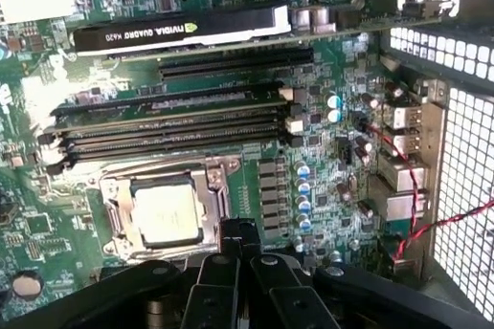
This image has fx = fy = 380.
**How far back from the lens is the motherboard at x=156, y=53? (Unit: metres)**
It's about 0.152 m away.

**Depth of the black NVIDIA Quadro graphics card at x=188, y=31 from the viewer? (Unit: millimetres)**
Around 149 mm.

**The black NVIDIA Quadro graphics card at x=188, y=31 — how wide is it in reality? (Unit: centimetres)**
About 1.3 cm across.

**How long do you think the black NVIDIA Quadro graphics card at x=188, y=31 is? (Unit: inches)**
I'd guess 3.5 in.

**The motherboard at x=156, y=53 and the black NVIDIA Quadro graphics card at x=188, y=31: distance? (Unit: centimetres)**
Roughly 1.6 cm in a straight line.

